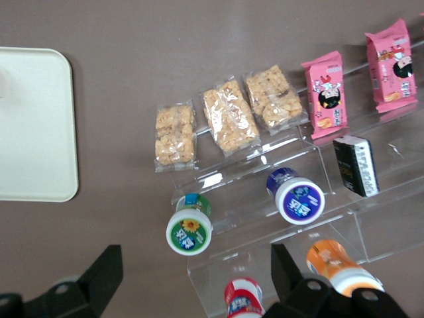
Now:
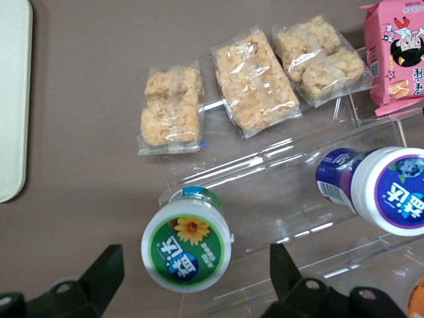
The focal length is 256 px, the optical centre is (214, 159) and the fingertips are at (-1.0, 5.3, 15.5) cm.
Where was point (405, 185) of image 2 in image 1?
[298, 200]
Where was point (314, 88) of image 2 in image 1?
[269, 123]
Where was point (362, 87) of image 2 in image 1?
[302, 121]
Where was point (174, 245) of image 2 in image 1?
[182, 233]
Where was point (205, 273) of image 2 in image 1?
[198, 246]
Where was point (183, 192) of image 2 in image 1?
[185, 199]
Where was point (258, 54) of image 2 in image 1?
[232, 97]
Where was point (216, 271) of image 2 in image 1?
[204, 245]
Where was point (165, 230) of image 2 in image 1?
[177, 226]
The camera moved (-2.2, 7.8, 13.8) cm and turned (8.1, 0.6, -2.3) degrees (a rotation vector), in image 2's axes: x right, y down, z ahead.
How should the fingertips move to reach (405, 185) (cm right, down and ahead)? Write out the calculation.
In image 1: (298, 200)
Lens distortion: small
Without the rotation = (298, 200) rotated by (-8.1, -0.6, 2.3) degrees = (295, 241)
Disparity in x = 295 − 405 = -110 px
Pixels from centre = 295 − 214 = 81 px
Depth = (focal length × move right − pixels from centre × move ahead) ÷ disparity = (256 × (-2.2) − 81 × 13.8) ÷ (-110) = (-563.2 − 1117.8) ÷ (-110) = -1681 ÷ (-110) = 15.3 cm
Right of the camera = (x − centre x) × depth ÷ focal length = (405 − 214) × 15.3 ÷ 256 = 11.4 cm
Down from the camera = (y − centre y) × depth ÷ focal length = (185 − 159) × 15.3 ÷ 256 = 1.6 cm
Offset = (right, down, depth) − fingertips = (11.4, 1.6, 15.3) − (-1.0, 5.3, 15.5) = (12.4, -3.7, -0.2) cm
Between the fingers? no
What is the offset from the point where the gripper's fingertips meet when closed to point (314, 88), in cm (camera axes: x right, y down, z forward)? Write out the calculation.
In image 1: (269, 123)
Lens distortion: small
Without the rotation = (269, 123) rotated by (-8.1, -0.6, 2.3) degrees = (266, 162)
Disparity in y = 162 − 88 = 74 px
Pixels from centre = 162 − 159 = 3 px
Depth = (focal length × move down − pixels from centre × move ahead) ÷ disparity = (256 × 7.8 − 3 × 13.8) ÷ 74 = (1996.8 − 41.4) ÷ 74 = 1955.4 ÷ 74 = 26.4 cm
Right of the camera = (x − centre x) × depth ÷ focal length = (314 − 214) × 26.4 ÷ 256 = 10.3 cm
Down from the camera = (y − centre y) × depth ÷ focal length = (88 − 159) × 26.4 ÷ 256 = -7.3 cm
Offset = (right, down, depth) − fingertips = (10.3, -7.3, 26.4) − (-1.0, 5.3, 15.5) = (11.3, -12.6, 10.9) cm
Between the fingers? no
